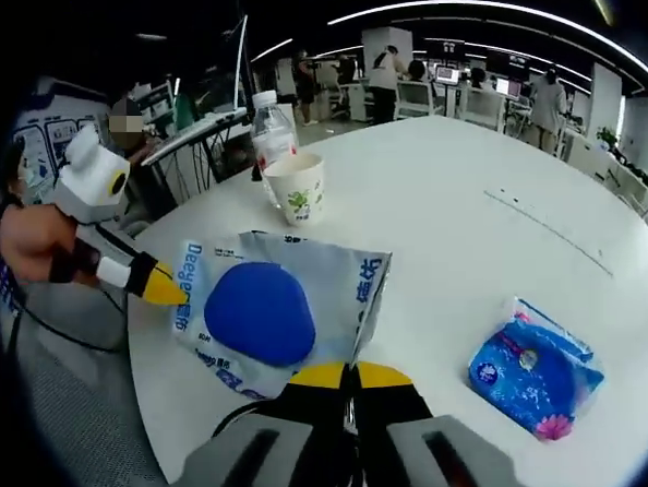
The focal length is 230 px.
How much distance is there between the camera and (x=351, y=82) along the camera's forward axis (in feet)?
10.86

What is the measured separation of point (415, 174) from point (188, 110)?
51.81 inches

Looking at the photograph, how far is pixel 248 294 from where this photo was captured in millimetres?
176

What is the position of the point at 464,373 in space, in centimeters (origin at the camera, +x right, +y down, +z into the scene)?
(10.9, 10.3, 13.6)

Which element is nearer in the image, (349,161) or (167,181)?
(349,161)

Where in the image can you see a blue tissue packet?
(535, 368)

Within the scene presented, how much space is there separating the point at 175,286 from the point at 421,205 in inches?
12.68

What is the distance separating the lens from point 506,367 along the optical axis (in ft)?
0.40

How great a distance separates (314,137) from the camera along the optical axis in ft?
10.24

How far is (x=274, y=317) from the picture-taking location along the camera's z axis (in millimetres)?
162

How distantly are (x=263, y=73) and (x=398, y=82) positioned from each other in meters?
3.24

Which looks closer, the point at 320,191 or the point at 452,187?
the point at 320,191

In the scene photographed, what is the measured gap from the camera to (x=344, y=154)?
50.2cm

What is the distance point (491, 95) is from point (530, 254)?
254.4 cm

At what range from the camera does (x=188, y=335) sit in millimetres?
189

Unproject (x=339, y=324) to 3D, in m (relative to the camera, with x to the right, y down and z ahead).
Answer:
(0.010, 0.055, 0.150)

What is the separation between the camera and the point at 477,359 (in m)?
0.13

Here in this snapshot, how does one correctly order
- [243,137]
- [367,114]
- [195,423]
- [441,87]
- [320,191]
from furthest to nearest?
[367,114] → [441,87] → [243,137] → [320,191] → [195,423]
